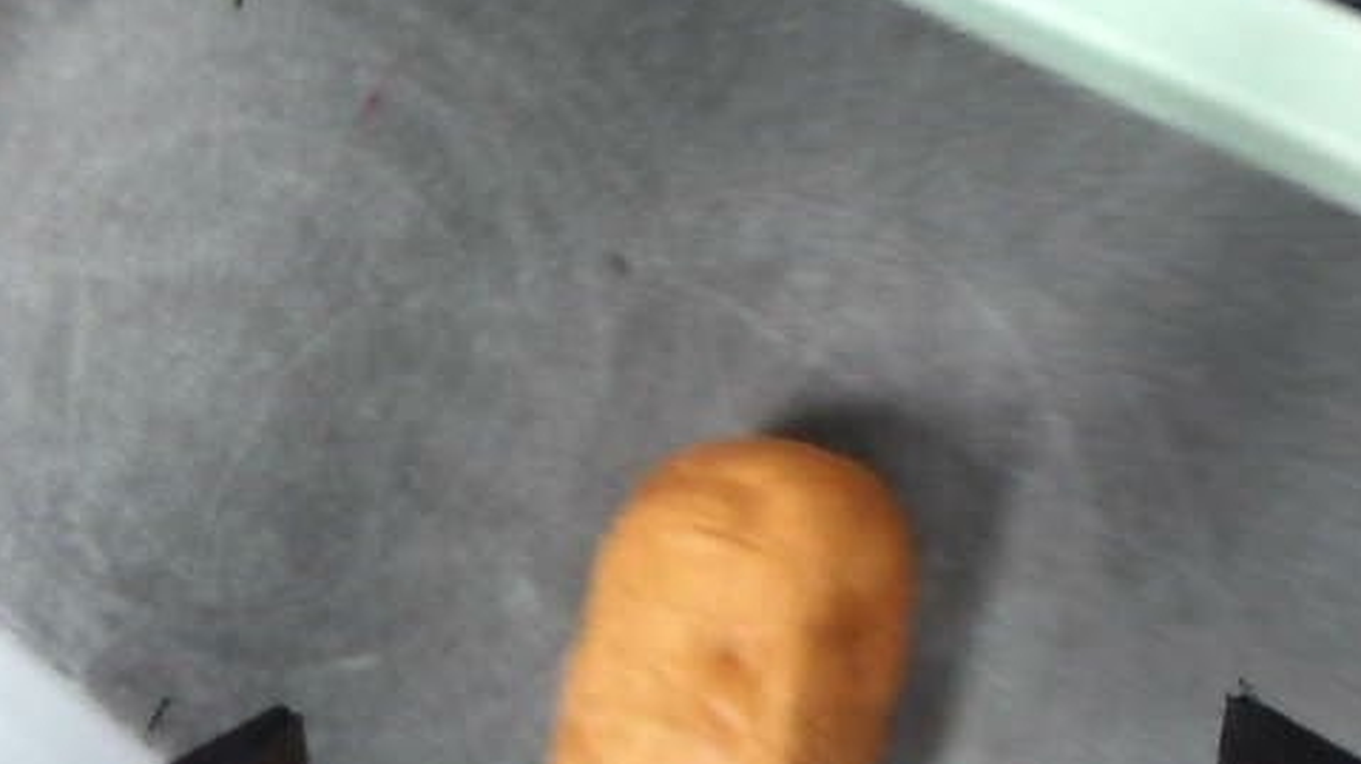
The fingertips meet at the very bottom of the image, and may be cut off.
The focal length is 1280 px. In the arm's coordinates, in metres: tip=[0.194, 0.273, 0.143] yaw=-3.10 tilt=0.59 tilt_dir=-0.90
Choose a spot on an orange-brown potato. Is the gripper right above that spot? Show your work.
Orange-brown potato: at (734, 708)
Going straight down, the gripper lands at: (995, 666)
Offset right in the image: about -0.029 m
Offset up in the image: about -0.004 m
Image right, in the arm's axes = (cos(yaw), sin(yaw)) = (cos(-3.10), sin(-3.10)) = (-0.999, -0.042)
Image up, in the arm's axes = (-sin(yaw), cos(yaw)) = (0.042, -0.999)
Move = offset right * image right + offset up * image up = -0.029 * (-0.999, -0.042) + (-0.004) * (0.042, -0.999) = (0.029, 0.005) m
Goal = tip + move = (0.194, 0.273) + (0.029, 0.005) = (0.223, 0.278) m
Length of the move = sqrt(0.029^2 + 0.005^2) = 0.029 m
Lined up (within 0.02 m)? 0.029 >= 0.02, so no
